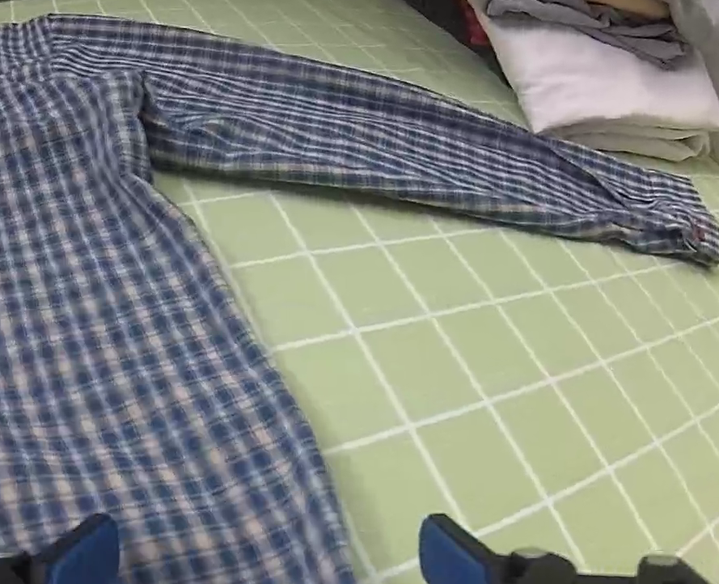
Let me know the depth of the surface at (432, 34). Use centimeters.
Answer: Approximately 54.1 cm
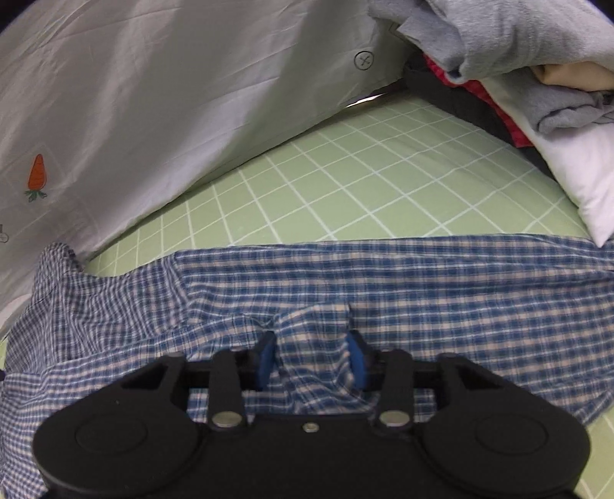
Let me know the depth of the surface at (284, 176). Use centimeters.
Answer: Approximately 29.5 cm
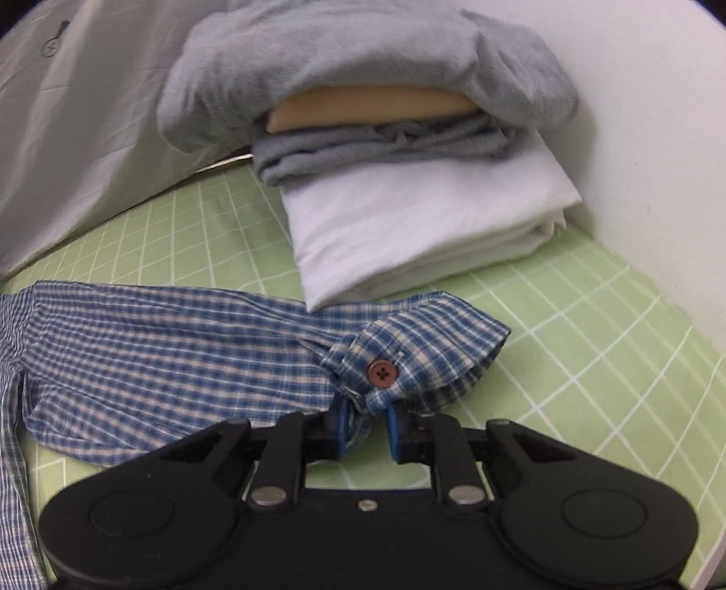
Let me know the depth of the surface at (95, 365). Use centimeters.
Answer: Approximately 19.6 cm
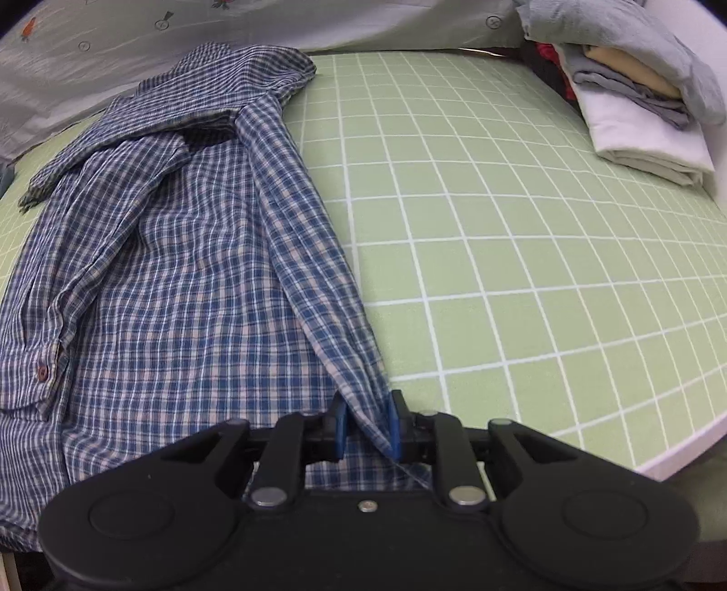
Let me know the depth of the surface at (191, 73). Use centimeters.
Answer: Approximately 30.7 cm
